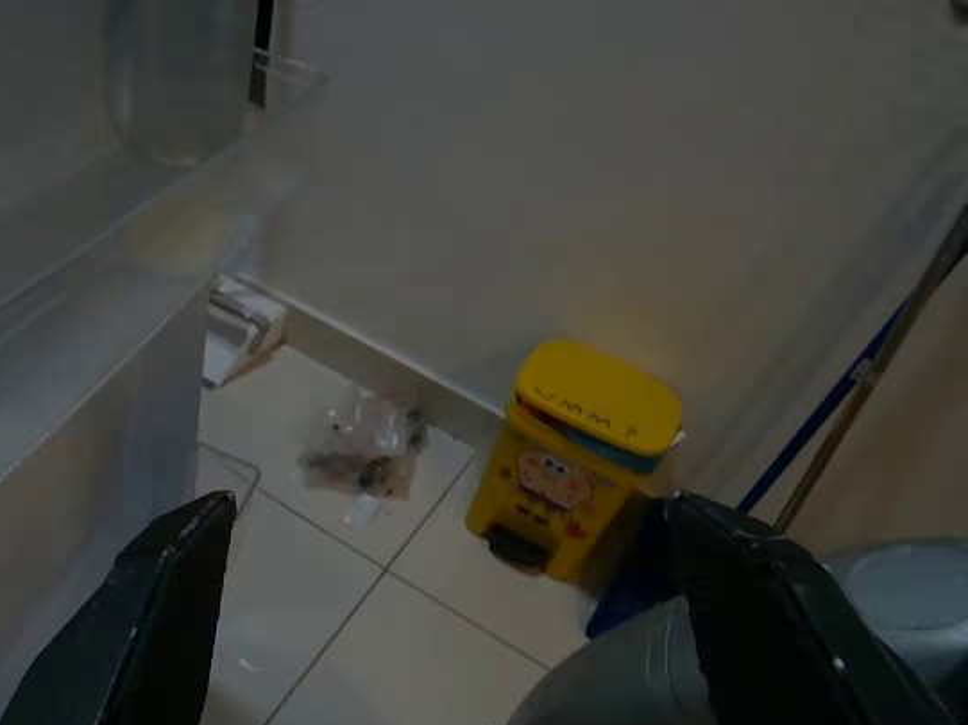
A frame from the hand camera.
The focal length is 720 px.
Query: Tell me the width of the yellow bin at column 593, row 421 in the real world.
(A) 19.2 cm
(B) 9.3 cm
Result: (A)
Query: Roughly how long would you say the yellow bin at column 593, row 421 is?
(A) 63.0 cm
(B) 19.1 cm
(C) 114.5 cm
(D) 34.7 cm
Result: (D)
